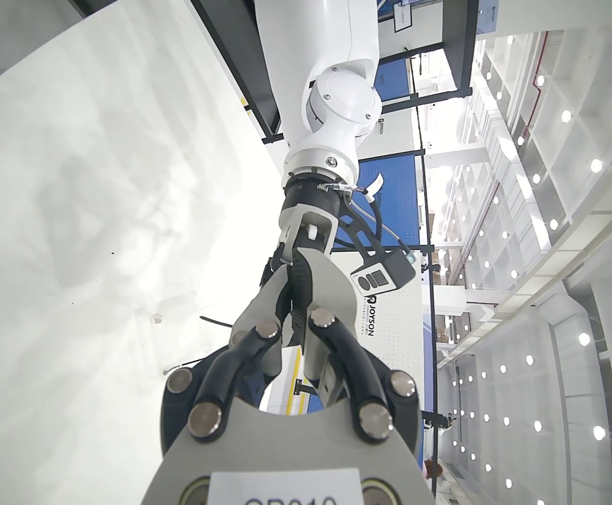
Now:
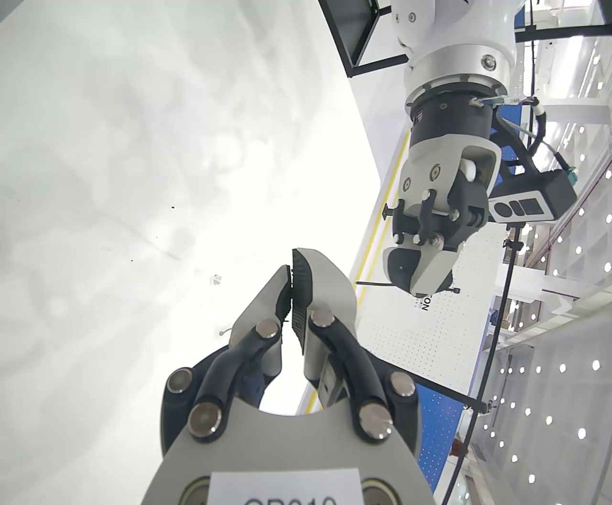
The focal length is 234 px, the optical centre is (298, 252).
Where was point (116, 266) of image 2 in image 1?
[59, 308]
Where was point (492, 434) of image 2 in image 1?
[462, 449]
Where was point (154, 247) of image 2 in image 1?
[96, 290]
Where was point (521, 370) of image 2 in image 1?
[470, 379]
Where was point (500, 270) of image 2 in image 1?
[424, 291]
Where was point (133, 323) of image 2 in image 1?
[74, 366]
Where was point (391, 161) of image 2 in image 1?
hidden
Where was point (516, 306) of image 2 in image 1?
[450, 320]
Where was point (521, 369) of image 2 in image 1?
[469, 378]
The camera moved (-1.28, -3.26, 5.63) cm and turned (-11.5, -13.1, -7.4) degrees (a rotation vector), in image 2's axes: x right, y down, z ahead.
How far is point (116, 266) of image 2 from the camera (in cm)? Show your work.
Match in image 1: (59, 308)
Lens distortion: too large to triangulate
Estimated depth ≈ 19.5 cm
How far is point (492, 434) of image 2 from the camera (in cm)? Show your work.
Match in image 1: (462, 449)
Lens distortion: too large to triangulate
Estimated depth ≈ 493.2 cm
